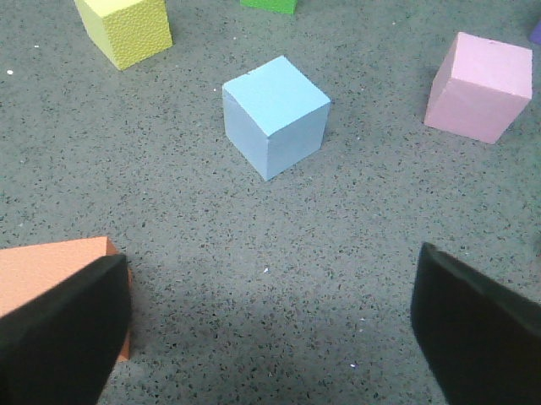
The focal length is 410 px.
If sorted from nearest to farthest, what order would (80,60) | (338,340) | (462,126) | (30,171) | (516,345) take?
(516,345), (338,340), (30,171), (462,126), (80,60)

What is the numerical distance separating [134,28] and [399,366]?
0.35 metres

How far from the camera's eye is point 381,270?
30.3 cm

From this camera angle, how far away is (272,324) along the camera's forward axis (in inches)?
11.02

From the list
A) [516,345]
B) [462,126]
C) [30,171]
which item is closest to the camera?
[516,345]

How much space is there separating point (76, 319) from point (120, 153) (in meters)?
0.29

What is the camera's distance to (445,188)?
0.34m

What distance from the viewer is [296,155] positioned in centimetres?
34.0

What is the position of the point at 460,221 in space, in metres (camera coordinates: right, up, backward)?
(0.149, -0.030, -0.328)

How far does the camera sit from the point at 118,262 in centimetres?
9.6

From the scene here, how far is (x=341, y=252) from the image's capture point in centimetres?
30.9

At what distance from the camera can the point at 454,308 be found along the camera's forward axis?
0.09 metres

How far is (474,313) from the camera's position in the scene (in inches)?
3.09

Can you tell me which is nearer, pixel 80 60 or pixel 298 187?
pixel 298 187

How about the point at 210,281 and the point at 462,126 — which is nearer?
the point at 210,281

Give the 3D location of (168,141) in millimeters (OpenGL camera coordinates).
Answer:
(-88, 37, -358)

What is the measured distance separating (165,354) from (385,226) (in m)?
0.18

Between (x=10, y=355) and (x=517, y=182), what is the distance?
1.246 ft

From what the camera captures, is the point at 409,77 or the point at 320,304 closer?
the point at 320,304

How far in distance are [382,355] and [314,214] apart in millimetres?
110

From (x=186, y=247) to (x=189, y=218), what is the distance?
24mm

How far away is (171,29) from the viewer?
0.43 metres

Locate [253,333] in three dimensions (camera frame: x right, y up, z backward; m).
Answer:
(-0.012, -0.100, -0.276)
